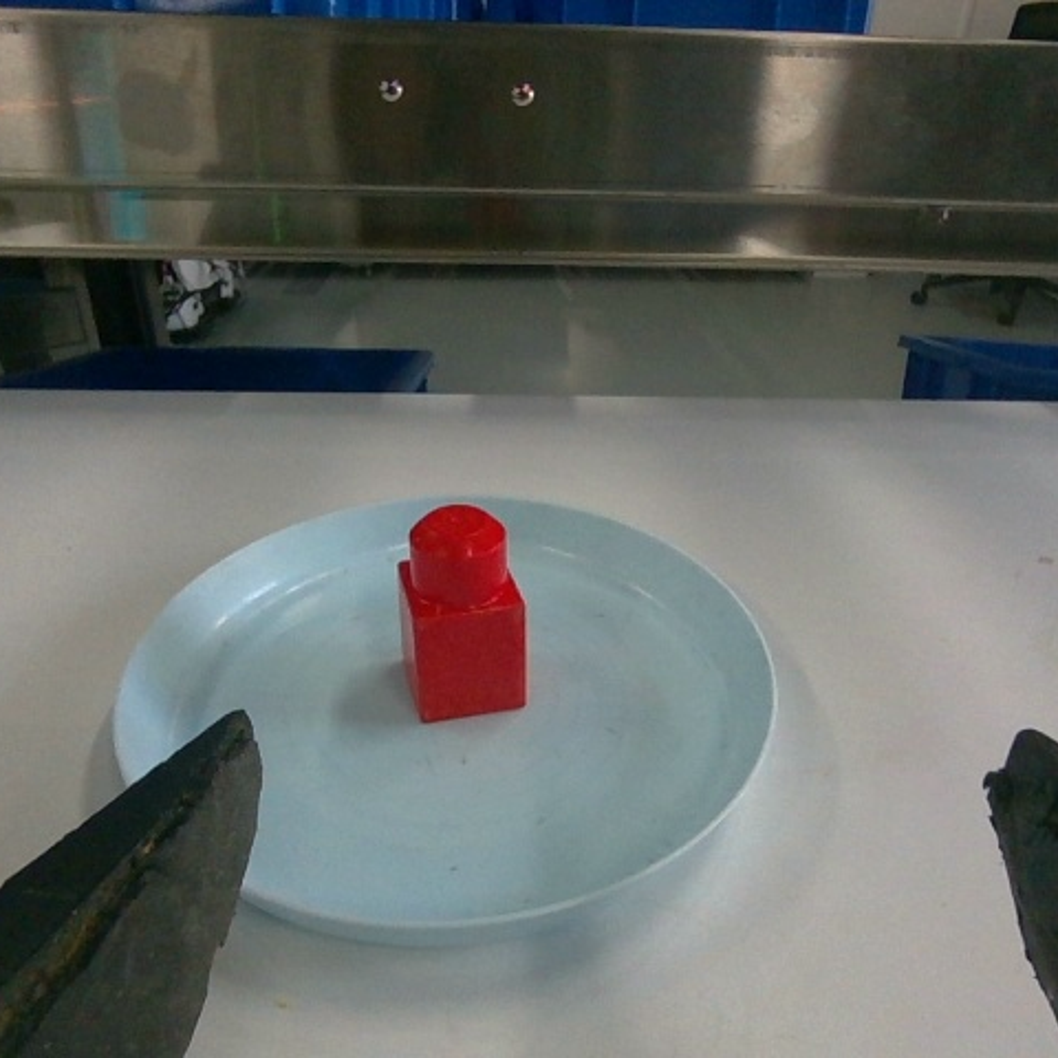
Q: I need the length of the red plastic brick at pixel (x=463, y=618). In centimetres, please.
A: 6.3 centimetres
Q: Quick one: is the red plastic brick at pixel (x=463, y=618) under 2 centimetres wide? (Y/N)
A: N
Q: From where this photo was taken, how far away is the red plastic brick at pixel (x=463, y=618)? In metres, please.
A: 0.241 metres
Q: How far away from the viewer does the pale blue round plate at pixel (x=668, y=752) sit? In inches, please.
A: 9.9 inches
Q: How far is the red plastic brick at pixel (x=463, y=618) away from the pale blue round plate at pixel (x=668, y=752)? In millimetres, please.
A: 71 millimetres
